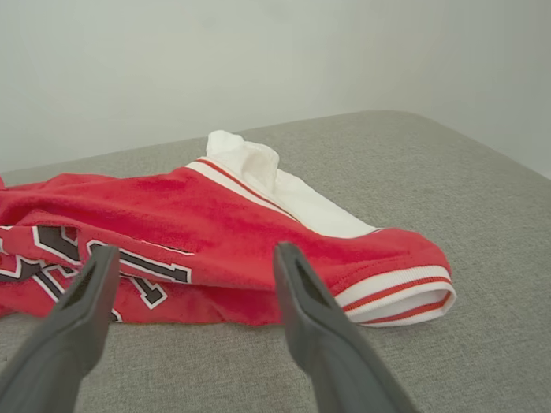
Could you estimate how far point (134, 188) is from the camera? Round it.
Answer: 0.25 metres.
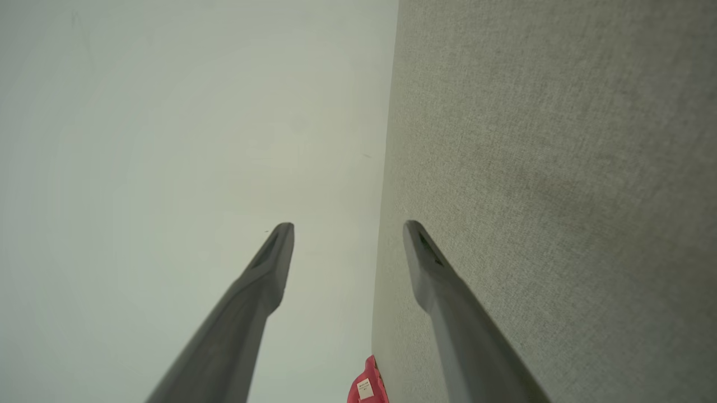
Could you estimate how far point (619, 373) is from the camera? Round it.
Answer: 0.11 metres.
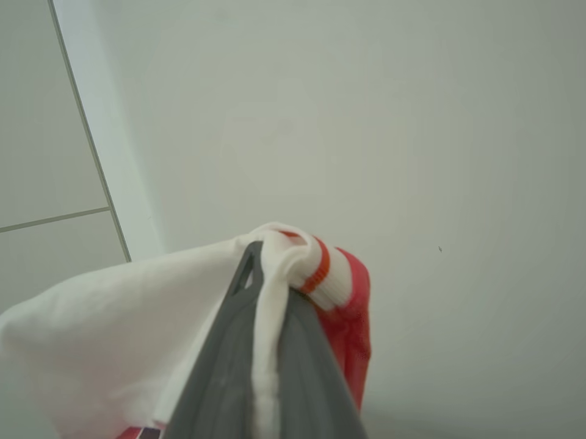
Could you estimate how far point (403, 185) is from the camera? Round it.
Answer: 0.50 metres.
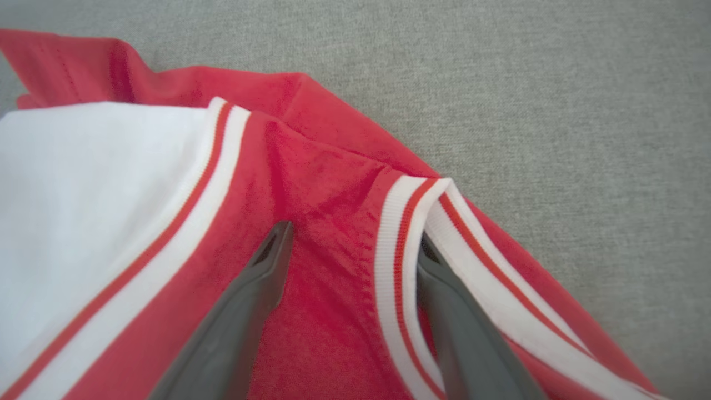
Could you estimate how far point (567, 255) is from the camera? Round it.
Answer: 0.09 metres.
